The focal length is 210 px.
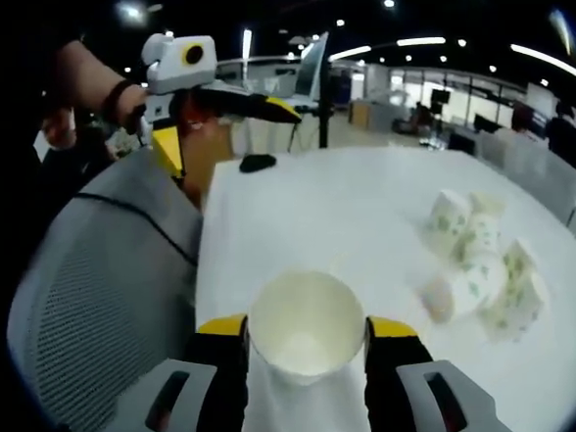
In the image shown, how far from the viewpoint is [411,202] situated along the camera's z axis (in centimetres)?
36.3

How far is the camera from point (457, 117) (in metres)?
3.337

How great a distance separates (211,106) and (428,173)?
57.3 centimetres

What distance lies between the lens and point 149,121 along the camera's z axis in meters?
0.143

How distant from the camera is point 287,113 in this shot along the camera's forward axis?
0.222m

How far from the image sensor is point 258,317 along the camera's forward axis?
4.15 inches

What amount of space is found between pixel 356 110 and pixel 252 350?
17.696ft

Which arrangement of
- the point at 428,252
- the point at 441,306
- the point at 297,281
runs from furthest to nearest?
the point at 428,252, the point at 441,306, the point at 297,281

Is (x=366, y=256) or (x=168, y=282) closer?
(x=168, y=282)

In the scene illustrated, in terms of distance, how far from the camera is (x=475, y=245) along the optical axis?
0.185m

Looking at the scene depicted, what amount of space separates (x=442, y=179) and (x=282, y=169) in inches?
17.69

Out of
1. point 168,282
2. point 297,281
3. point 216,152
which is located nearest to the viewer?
point 297,281

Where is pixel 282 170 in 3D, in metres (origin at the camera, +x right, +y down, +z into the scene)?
(-0.014, -0.111, 0.503)

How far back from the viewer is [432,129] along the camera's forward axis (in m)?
3.832

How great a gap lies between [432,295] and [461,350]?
76 millimetres

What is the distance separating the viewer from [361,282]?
0.219 metres

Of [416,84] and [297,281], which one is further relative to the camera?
[416,84]

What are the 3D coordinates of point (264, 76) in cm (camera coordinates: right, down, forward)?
(-73.9, -387.4, 483.2)

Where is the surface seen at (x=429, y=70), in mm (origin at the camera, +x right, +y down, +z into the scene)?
(3480, -3850, 3388)

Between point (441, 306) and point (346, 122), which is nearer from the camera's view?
point (441, 306)

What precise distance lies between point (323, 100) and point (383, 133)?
4.569 m

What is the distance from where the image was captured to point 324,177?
46.1 centimetres

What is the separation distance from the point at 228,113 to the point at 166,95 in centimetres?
8.4
